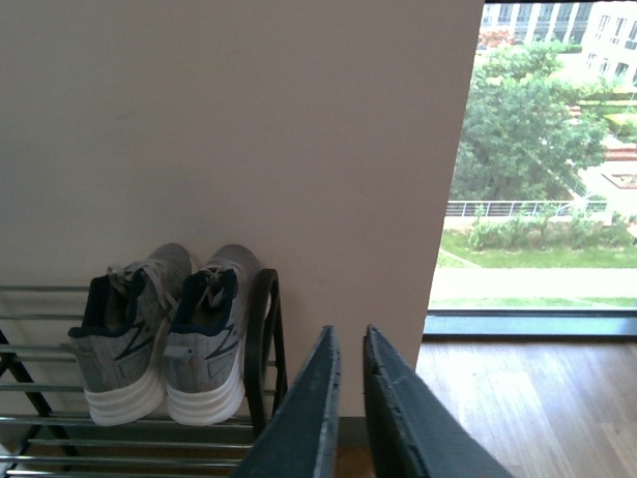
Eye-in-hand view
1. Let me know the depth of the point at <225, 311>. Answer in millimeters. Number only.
422
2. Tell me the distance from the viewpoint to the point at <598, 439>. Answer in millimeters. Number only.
1392
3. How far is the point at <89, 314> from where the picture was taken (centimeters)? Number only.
41.4
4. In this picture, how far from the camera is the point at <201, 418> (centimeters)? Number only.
39.4
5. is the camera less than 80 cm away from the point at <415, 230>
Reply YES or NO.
YES
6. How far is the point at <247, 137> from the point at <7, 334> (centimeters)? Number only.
57.1
